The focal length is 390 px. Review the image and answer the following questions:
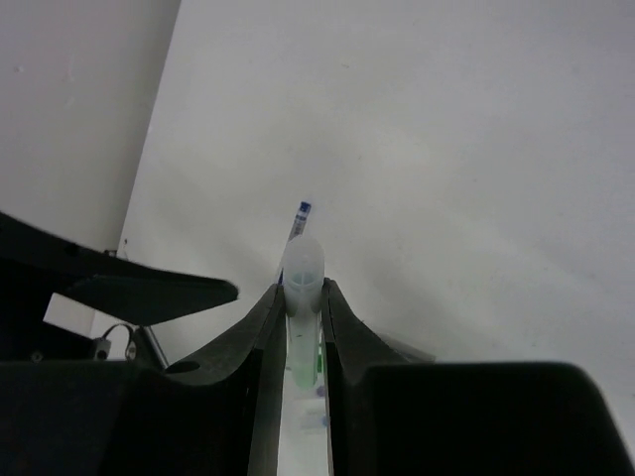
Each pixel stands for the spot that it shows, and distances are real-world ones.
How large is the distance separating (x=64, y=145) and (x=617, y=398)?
0.737 m

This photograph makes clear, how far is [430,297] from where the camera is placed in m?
0.253

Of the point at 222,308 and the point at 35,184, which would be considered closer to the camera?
the point at 222,308

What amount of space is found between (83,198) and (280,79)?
479 millimetres

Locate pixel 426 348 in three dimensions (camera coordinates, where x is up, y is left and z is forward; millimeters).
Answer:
(-70, -69, 253)

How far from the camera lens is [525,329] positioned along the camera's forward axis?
21.1 centimetres

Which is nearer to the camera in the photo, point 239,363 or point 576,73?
point 239,363

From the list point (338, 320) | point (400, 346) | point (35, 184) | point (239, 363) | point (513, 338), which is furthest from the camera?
point (35, 184)

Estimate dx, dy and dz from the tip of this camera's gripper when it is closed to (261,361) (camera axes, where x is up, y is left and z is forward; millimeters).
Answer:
(-5, 6, -72)

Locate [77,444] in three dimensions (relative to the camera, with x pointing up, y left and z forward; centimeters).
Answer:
(-1.6, 1.9, 3.0)

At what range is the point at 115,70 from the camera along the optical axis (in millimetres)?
613

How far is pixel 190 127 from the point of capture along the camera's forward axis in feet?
1.695

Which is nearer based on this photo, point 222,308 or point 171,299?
point 171,299

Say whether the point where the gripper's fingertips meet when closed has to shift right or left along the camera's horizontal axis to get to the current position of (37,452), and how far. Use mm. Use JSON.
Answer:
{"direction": "left", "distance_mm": 16}

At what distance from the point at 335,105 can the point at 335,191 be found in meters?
0.073

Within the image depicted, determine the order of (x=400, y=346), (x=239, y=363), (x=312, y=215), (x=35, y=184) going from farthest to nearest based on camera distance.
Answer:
(x=35, y=184), (x=312, y=215), (x=400, y=346), (x=239, y=363)

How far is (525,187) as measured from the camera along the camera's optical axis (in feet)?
0.706

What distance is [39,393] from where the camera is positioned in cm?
3.2

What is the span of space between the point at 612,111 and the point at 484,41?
8.7cm

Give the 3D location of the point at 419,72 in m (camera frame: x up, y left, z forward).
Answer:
(0.116, -0.069, 0.269)

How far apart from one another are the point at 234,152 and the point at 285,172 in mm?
97

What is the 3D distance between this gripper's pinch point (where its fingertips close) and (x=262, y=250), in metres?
0.244

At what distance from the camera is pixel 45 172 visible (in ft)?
2.039

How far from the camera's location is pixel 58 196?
0.649 metres

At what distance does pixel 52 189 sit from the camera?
63.9 centimetres

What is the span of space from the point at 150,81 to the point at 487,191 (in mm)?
615

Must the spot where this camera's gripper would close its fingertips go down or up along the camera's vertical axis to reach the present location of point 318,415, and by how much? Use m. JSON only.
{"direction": "down", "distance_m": 0.122}
